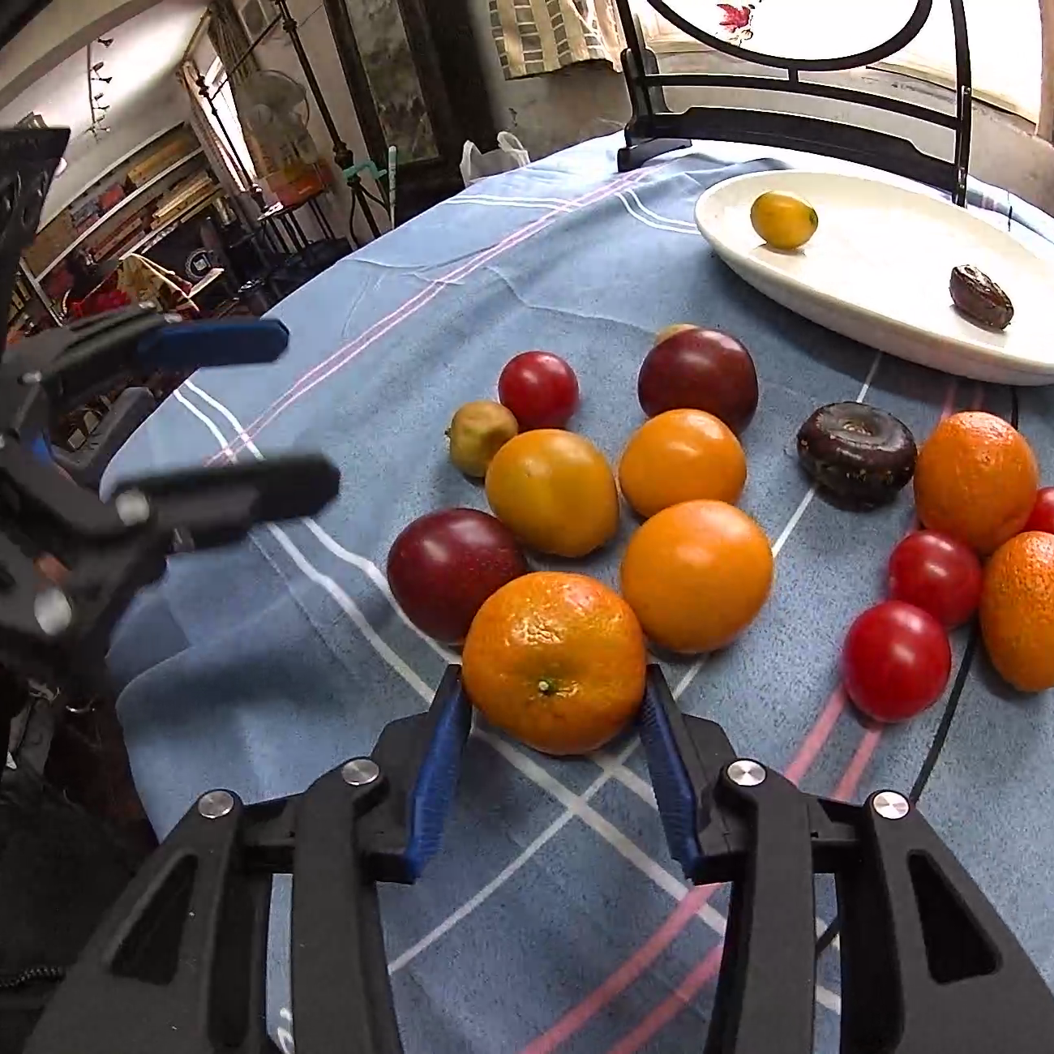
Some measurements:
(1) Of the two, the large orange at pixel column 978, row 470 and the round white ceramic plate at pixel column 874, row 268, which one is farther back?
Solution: The round white ceramic plate
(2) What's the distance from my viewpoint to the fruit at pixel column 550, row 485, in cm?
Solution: 13.8 cm
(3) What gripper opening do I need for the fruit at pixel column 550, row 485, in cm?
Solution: 4.1 cm
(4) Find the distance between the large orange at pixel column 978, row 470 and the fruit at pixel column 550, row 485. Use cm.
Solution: 12.6 cm
